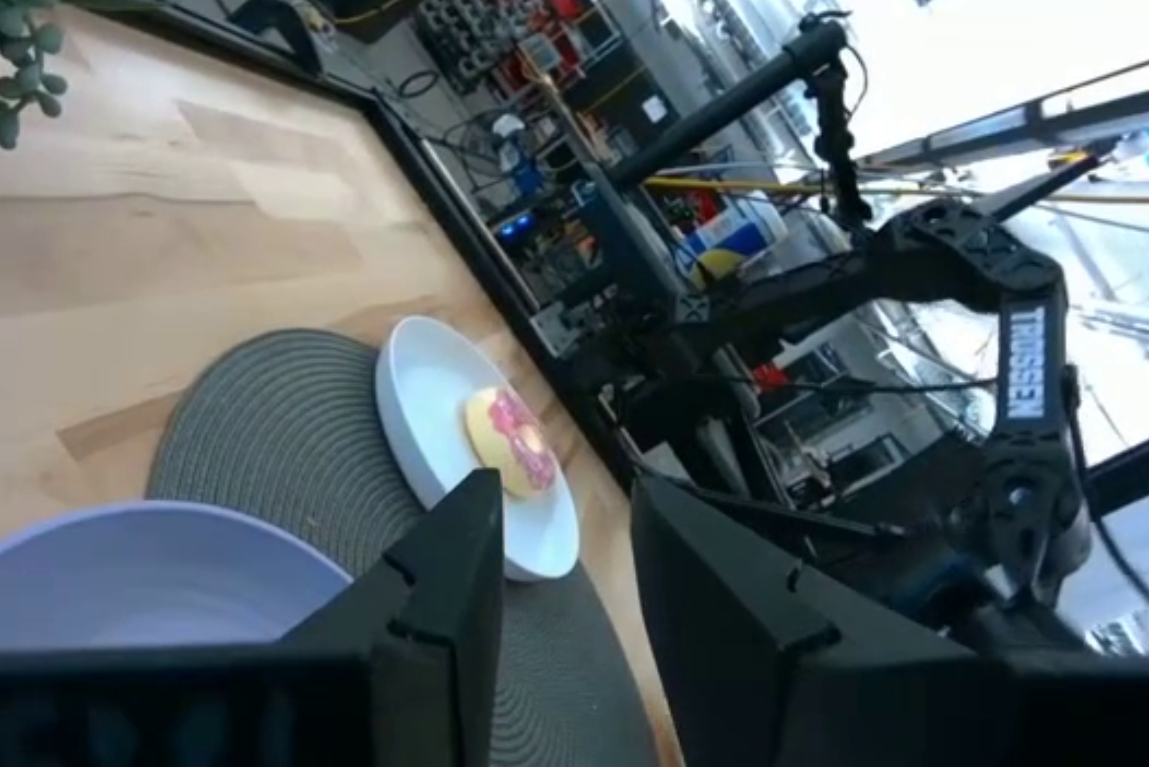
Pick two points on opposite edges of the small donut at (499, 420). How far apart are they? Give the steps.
Actual size ≈ 7.9 cm
Edge pixels: (482, 389), (535, 494)
Size in pixels = √((535 - 482)² + (494 - 389)²) = 118 px
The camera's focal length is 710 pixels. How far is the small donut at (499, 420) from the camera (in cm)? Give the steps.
Distance from the camera = focal length × actual size / size in pixels = 710 × 7.9 / 118 = 47.5 cm
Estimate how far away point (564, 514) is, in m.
0.496
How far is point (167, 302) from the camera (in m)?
0.299
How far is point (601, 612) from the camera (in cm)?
53.2
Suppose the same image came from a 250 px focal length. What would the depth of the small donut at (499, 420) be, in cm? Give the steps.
Distance from the camera = focal length × actual size / size in pixels = 250 × 7.9 / 118 = 16.7 cm
